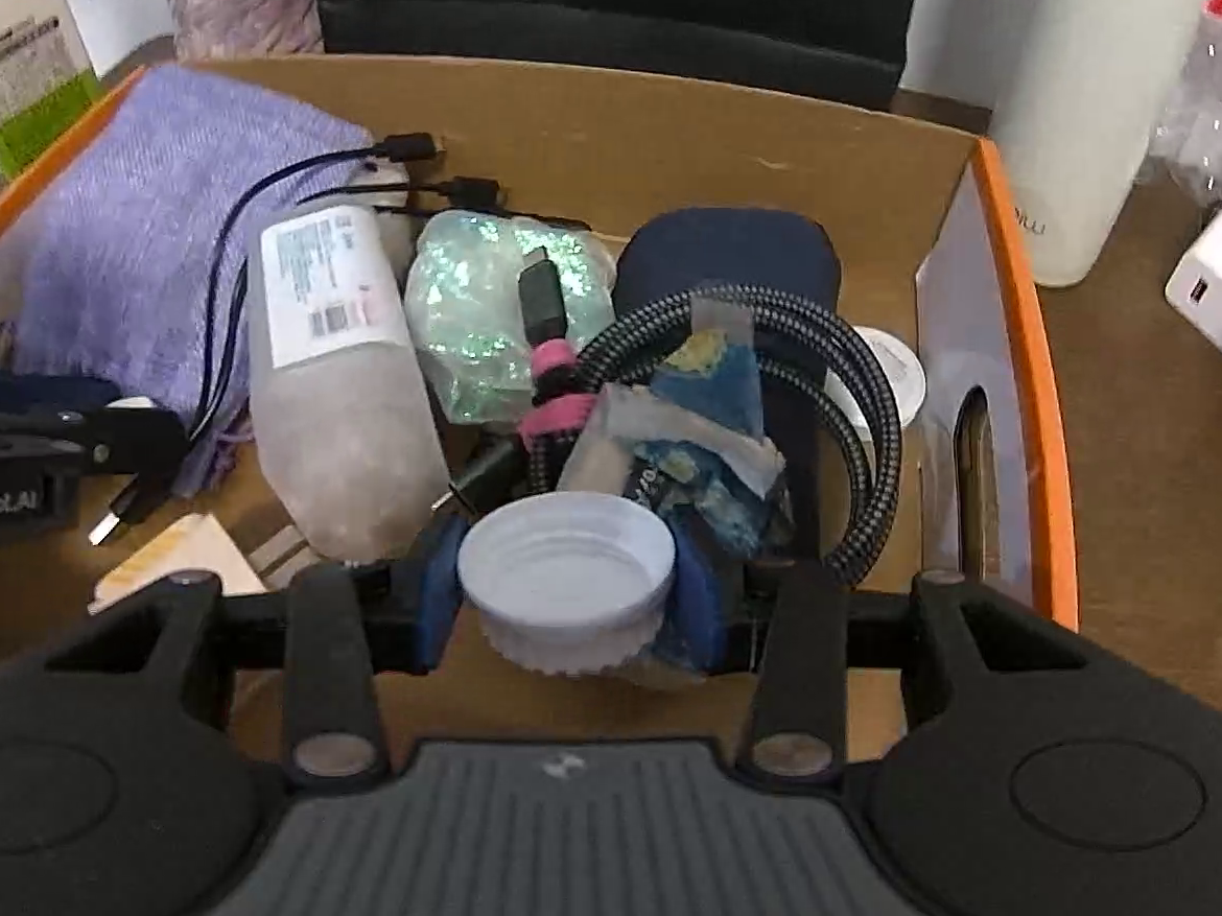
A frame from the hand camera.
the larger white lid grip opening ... 3 cm
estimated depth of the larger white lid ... 11 cm
